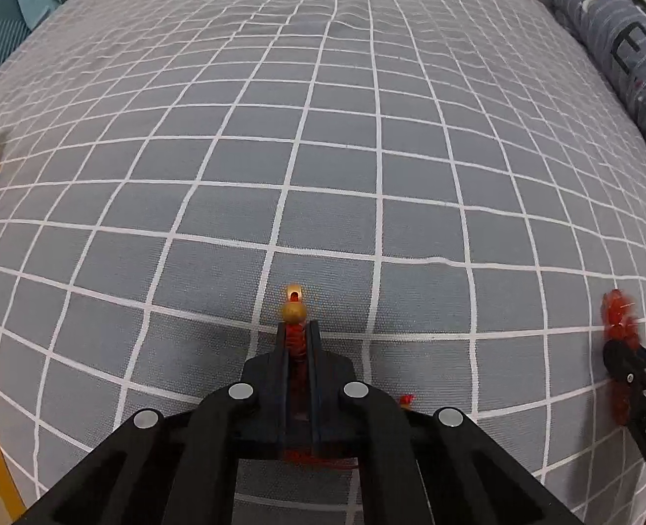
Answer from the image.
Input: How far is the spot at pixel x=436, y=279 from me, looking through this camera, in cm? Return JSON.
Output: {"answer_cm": 13.6}
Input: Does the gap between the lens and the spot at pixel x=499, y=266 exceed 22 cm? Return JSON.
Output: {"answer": false}
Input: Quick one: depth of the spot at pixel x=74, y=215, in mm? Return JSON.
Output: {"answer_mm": 135}
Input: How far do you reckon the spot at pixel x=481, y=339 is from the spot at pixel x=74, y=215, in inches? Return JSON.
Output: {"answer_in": 9.1}
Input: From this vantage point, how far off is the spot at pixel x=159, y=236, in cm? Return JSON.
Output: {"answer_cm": 13.4}
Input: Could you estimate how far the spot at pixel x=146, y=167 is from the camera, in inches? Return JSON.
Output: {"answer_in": 6.1}
